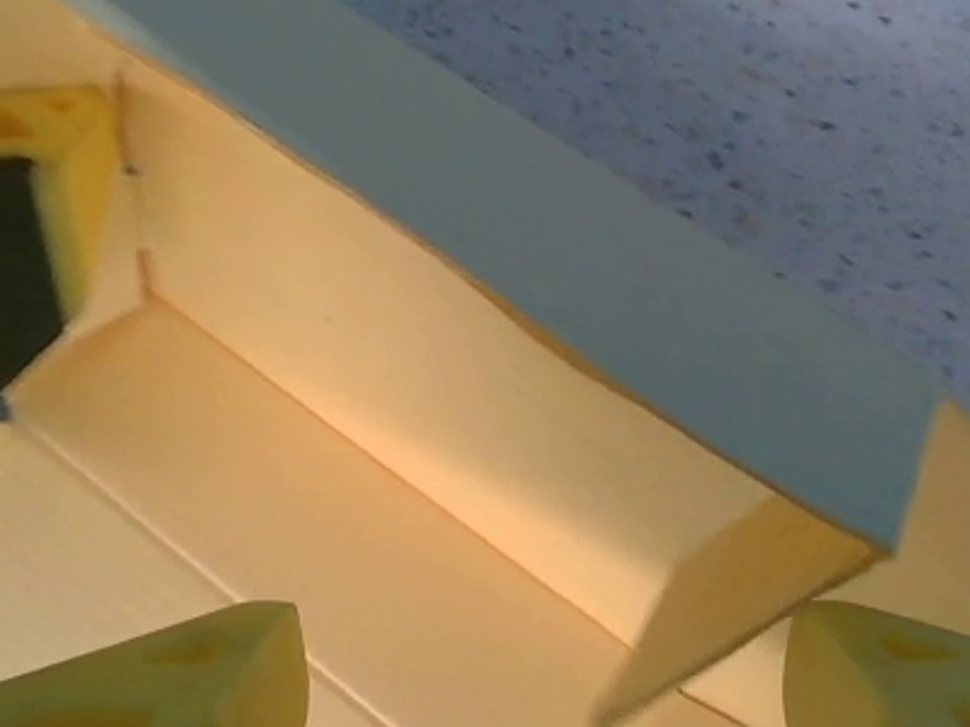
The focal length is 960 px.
The axial distance from the jaws to the paper box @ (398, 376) is 9 cm.
To be in line with the paper box, the fingertips should slide 3 cm to the left.
